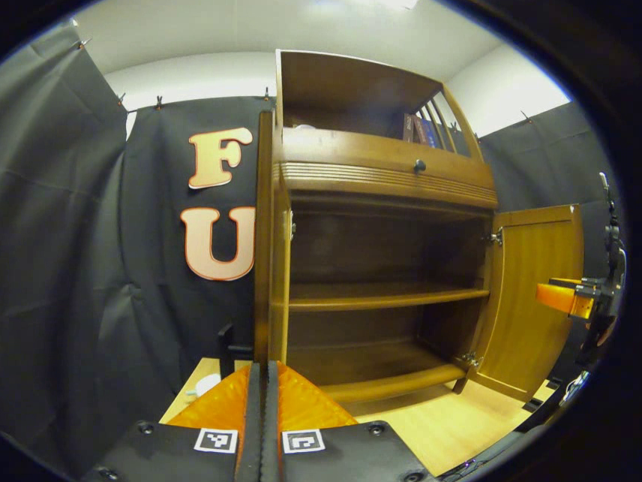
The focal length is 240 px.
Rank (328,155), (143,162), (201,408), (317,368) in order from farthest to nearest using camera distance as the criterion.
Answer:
1. (143,162)
2. (317,368)
3. (328,155)
4. (201,408)

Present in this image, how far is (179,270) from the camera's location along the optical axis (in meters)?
0.80

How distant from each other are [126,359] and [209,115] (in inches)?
47.63

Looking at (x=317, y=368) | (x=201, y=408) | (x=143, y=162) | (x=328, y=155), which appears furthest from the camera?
(x=143, y=162)

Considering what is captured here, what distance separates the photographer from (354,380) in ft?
1.77

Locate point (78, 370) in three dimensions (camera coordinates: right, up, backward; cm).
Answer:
(-68.8, -44.7, -32.4)

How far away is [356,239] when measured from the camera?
75.6cm

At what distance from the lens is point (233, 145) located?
839mm

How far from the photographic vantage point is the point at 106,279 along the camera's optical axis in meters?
0.56

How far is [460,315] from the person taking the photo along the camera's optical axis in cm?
60.1

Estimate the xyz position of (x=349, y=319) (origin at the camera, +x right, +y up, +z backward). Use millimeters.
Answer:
(107, -291, -761)

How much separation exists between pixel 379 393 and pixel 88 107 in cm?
138.0

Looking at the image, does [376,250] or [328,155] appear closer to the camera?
[328,155]

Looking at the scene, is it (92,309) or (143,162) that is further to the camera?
(143,162)

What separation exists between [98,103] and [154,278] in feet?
2.92

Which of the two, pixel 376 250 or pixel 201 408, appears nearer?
pixel 201 408

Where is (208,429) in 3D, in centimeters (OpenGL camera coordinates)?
(-3.5, -7.9, -5.5)

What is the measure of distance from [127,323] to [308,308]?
2.363ft

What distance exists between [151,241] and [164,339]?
469 millimetres

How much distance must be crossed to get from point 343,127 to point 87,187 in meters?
0.95

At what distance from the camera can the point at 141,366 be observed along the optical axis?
605 mm

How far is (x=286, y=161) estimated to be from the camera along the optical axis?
39.5cm

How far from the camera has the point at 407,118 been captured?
69.5 centimetres
